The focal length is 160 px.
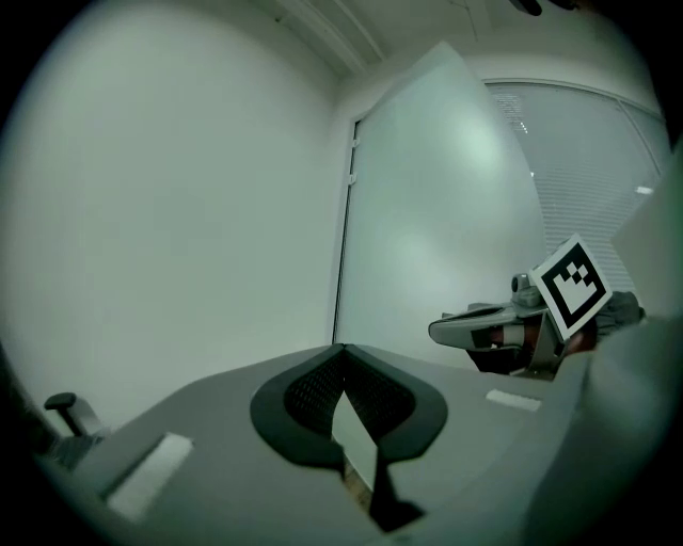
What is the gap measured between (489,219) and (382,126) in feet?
2.988

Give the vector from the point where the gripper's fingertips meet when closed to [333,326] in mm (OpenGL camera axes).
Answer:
(-59, -266, -780)

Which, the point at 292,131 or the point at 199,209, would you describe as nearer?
the point at 199,209

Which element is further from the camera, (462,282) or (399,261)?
(399,261)

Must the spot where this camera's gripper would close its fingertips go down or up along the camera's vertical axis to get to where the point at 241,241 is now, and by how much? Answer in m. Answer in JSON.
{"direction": "up", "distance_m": 0.180}

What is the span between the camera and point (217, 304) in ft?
1.788

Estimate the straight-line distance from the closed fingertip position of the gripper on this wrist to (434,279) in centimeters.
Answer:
65.1

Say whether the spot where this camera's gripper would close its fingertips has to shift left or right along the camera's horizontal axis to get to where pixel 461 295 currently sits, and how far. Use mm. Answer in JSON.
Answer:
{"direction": "right", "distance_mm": 474}

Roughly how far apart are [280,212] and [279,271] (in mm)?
289

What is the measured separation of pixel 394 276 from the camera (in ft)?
2.429

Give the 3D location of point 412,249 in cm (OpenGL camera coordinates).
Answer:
(32.3, 10.3, -70.4)

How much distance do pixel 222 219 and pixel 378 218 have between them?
73.3 cm

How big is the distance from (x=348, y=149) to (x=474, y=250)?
0.989m

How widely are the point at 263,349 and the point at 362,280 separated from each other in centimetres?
60.2

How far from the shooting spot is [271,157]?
0.683 metres

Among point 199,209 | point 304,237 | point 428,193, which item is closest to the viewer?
point 199,209

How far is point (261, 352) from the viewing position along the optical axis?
2.224ft

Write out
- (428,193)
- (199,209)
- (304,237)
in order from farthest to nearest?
(304,237), (428,193), (199,209)

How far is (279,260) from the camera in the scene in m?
0.741

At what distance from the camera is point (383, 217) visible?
2.633 ft

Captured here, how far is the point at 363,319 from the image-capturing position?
2.634 ft

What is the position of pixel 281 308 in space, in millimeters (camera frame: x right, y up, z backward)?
(-300, -185, -750)

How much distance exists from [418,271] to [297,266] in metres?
0.589

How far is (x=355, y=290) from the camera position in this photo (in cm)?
84.8

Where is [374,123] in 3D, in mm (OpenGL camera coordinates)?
(226, 1060, -896)

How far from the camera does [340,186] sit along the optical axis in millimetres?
925
